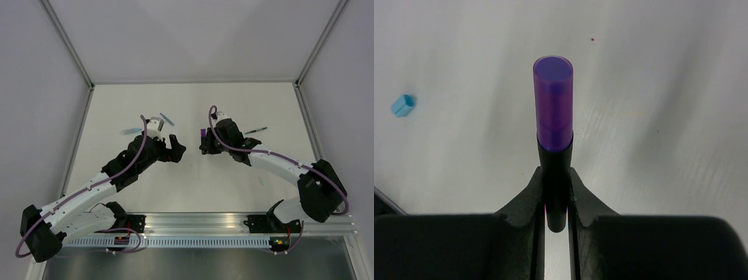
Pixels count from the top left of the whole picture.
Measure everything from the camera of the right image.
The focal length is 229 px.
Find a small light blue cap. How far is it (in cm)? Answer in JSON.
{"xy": [401, 105], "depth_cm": 35.6}
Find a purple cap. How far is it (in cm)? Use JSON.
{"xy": [553, 108], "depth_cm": 8.4}
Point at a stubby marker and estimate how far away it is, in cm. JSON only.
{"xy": [554, 169], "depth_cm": 10.6}
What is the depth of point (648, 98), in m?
0.210
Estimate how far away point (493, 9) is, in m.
0.280
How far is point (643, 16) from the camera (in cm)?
20.6
